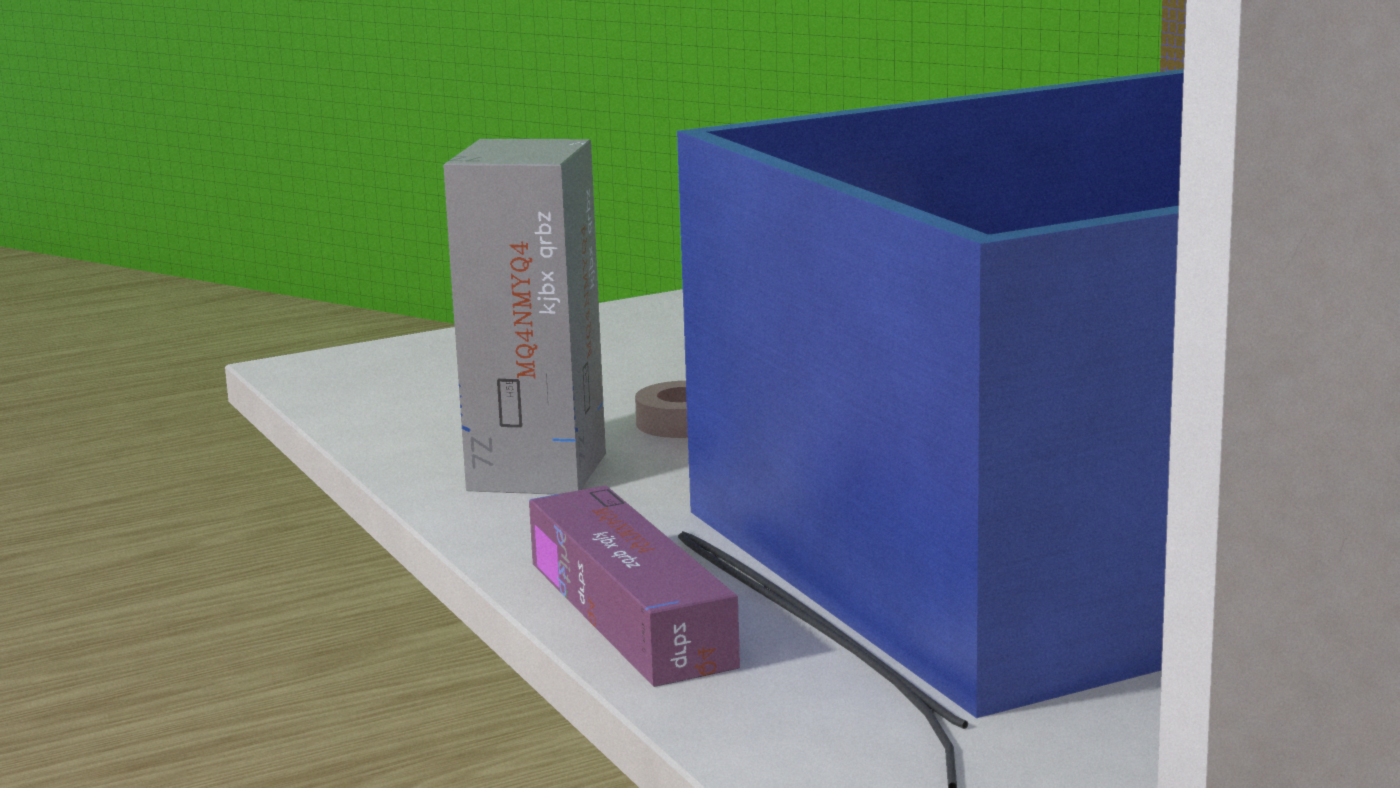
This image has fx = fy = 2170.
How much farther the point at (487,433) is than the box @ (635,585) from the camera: 0.2 m.
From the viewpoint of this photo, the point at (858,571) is 1.1 m away.
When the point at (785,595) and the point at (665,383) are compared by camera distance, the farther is the point at (665,383).
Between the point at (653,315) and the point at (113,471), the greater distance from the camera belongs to the point at (113,471).
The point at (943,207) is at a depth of 1.2 m.
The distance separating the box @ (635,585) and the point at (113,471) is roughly 2.8 m.
